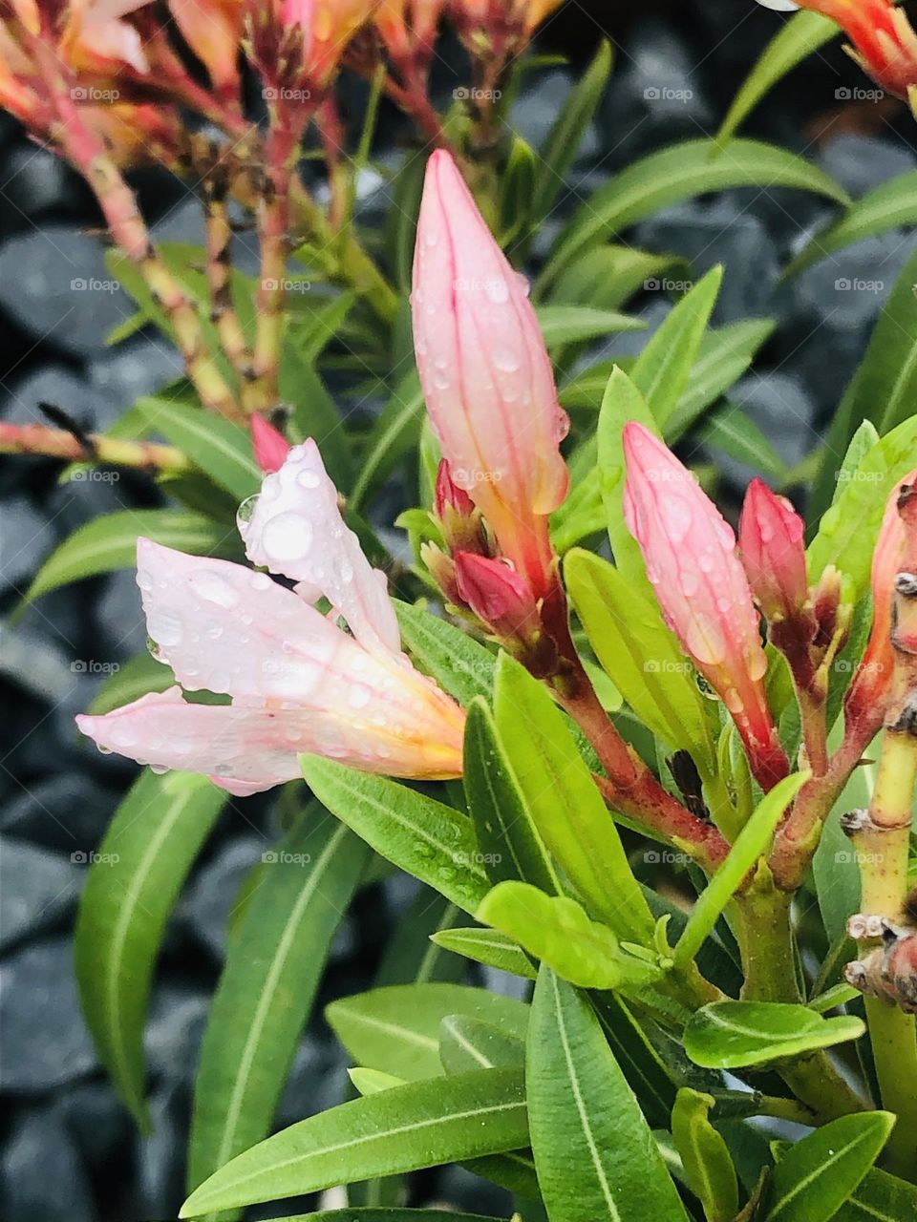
Prompt: Give me a length estimate for the pink flower bud at pixel [488, 374].
A) 21mm
B) 40mm
C) 75mm
Response: B

Prompt: Figure out the length of the flower petal at pixel [265, 742].
A) 35mm
B) 17mm
Response: A

Prompt: How wide is the green stem at pixel [785, 986], so I know how far to open the claw?
Response: 5mm

